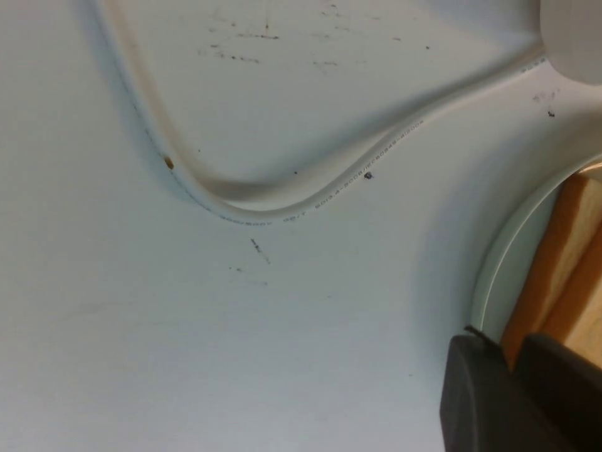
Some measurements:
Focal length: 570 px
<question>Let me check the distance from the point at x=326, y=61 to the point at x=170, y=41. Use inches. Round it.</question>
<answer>3 inches</answer>
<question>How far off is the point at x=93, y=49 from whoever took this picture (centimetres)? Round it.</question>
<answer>21 centimetres</answer>
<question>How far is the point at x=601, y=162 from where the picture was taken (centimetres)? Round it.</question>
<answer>29 centimetres</answer>
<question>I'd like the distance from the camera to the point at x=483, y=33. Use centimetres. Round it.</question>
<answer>27 centimetres</answer>
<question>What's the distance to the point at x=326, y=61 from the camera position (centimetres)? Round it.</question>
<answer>25 centimetres</answer>
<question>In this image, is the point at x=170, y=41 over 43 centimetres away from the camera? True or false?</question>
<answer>false</answer>
